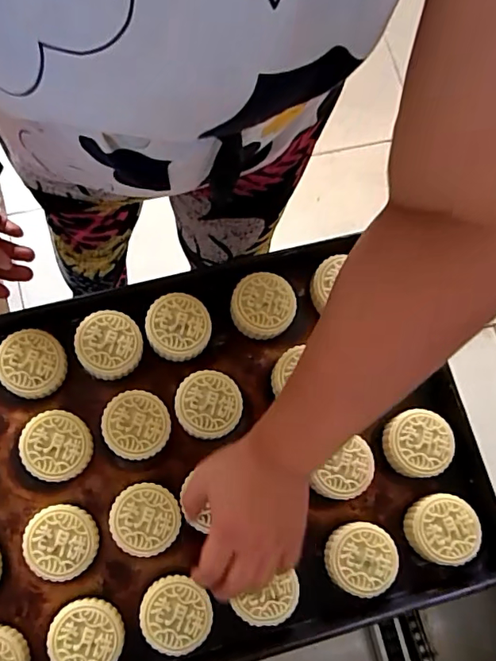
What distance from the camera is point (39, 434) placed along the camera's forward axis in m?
0.46

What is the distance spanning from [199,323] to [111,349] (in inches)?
3.84

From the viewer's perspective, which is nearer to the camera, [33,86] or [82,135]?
[33,86]

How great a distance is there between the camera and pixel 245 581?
1.230ft

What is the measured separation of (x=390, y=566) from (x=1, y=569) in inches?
15.31

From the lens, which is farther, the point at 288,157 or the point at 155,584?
the point at 288,157

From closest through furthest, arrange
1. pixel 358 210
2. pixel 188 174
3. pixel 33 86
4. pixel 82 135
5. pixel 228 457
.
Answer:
1. pixel 33 86
2. pixel 228 457
3. pixel 82 135
4. pixel 188 174
5. pixel 358 210

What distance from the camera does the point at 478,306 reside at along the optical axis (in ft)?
1.04

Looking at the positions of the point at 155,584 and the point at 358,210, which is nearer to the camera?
the point at 155,584

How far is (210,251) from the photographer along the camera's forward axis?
76.7cm

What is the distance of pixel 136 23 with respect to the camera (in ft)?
0.82

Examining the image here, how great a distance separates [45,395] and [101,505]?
0.13 meters

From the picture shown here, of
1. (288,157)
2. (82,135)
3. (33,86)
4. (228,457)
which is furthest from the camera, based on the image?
(288,157)

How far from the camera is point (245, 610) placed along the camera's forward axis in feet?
1.44

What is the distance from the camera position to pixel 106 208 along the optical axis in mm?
724

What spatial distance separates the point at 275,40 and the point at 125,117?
3.87 inches

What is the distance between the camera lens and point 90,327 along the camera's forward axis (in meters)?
0.51

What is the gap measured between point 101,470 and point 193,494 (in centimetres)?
12.9

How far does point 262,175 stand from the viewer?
0.63m

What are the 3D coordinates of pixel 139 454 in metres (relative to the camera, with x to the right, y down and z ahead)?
(-0.111, 0.126, 0.472)

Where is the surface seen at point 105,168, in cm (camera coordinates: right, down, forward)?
(-13.9, -15.2, 48.9)

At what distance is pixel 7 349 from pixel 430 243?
39.8 cm

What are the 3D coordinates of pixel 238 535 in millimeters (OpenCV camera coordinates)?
(-8, 170, 381)
